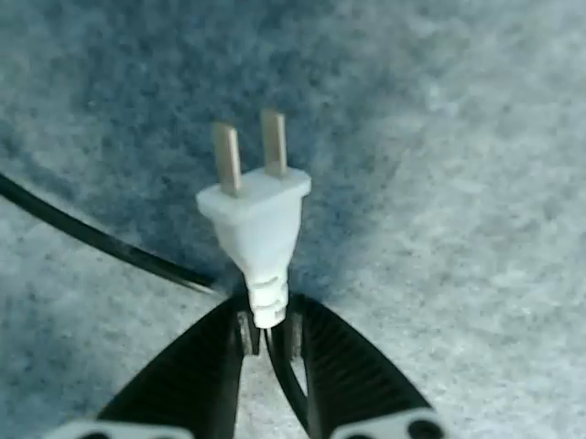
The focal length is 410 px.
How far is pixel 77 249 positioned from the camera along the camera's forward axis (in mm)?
114

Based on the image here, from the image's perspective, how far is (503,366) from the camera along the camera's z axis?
0.12 meters

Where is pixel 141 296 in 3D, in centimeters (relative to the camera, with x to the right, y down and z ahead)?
(-4.7, 2.2, 12.0)

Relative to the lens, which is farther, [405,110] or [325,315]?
[325,315]

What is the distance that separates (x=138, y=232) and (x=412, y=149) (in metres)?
0.07

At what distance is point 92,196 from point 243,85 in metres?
0.05

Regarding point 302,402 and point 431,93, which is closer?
point 431,93

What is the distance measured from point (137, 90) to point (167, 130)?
0.01 metres

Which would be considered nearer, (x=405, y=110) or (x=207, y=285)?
(x=405, y=110)

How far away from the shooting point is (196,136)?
94 millimetres

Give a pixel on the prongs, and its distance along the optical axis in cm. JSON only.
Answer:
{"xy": [229, 159], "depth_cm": 9.2}

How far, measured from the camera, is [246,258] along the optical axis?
0.09 meters

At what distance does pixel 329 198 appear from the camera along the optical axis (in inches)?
3.87

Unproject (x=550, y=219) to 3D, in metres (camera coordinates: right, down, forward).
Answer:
(0.057, 0.000, 0.095)

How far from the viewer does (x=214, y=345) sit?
0.325ft

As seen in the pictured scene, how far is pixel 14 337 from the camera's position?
0.14 m

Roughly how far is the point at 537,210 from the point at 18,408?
0.617 ft

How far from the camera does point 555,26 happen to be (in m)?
0.08

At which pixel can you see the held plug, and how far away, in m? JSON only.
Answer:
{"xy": [257, 215], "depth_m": 0.086}
